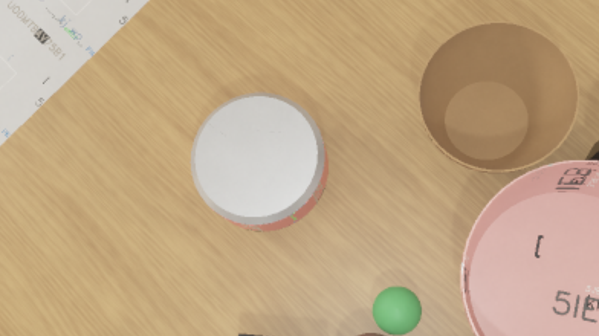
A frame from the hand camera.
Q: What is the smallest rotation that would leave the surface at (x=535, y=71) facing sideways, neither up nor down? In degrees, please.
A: approx. 24°
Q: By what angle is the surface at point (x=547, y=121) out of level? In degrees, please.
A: approx. 64°
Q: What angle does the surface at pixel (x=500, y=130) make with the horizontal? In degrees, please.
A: approx. 0°
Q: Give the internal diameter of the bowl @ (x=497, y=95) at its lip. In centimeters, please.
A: approx. 9 centimetres
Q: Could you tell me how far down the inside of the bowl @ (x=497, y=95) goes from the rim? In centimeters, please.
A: approx. 5 centimetres
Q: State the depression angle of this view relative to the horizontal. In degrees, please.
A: approx. 74°
